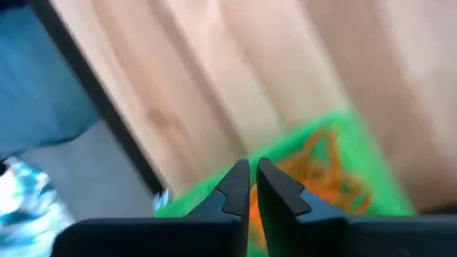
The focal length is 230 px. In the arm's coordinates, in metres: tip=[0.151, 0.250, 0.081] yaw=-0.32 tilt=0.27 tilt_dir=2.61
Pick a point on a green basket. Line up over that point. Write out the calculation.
Green basket: pixel (362, 160)
Going straight down, the gripper lands at: (274, 120)
Error right in the picture ≈ 0.069 m
Error up in the picture ≈ -0.026 m
Picture right, in the arm's axes = (cos(yaw), sin(yaw)) = (cos(-0.32), sin(-0.32)) = (0.949, -0.315)
Picture up, in the arm's axes = (-sin(yaw), cos(yaw)) = (0.315, 0.949)
Move = error right × picture right + error up × picture up = 0.069 × (0.949, -0.315) + (-0.026) × (0.315, 0.949) = (0.057, -0.046) m
Target = tip + move = (0.151, 0.250) + (0.057, -0.046) = (0.208, 0.204) m
Length of the move = √(0.057² + (-0.046)²) = 0.073 m
Lined up before the move (within 0.02 m)? 0.073 ≥ 0.02, so no
